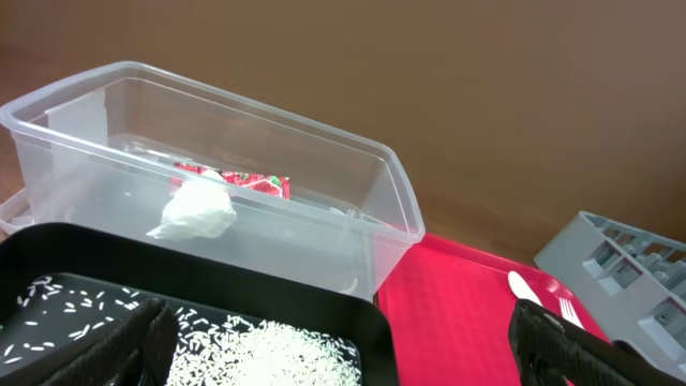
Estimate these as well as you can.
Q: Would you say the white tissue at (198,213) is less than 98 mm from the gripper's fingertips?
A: no
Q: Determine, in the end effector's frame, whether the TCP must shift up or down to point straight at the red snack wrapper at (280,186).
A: down
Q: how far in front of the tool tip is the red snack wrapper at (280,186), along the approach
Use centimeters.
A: 31.4 cm
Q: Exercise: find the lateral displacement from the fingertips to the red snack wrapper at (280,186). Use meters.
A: 0.078 m to the left
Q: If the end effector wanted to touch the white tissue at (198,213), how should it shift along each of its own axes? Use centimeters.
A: 10.7 cm to the left / 5.4 cm down / 15.3 cm forward
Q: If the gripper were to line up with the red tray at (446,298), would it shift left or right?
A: right
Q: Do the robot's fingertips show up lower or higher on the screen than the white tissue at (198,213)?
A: lower
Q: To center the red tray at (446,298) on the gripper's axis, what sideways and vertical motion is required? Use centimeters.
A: 11.5 cm to the right / 20.4 cm down
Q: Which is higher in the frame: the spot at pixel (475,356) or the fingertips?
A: the fingertips
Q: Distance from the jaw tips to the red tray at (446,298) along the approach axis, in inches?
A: 8.9 in
